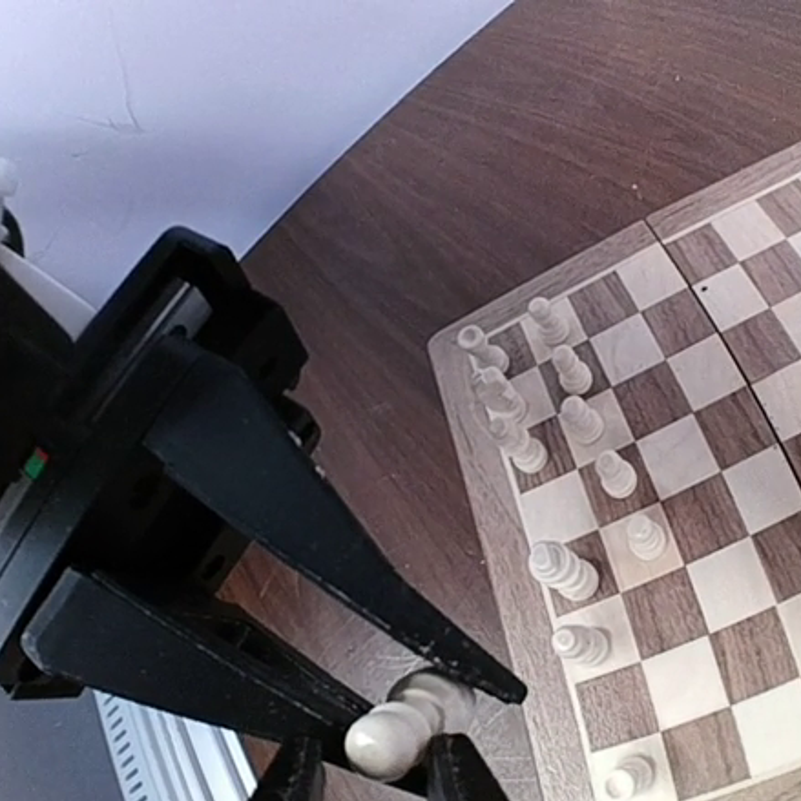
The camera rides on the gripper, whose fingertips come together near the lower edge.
Prompt: By how much should the gripper move forward to bring its tips level with the board seen at (756,327), in inches? A rough figure will do.
Response: 7 in

Prompt: So is the board seen at (756,327) left of the fingers, or right of them?
Response: right

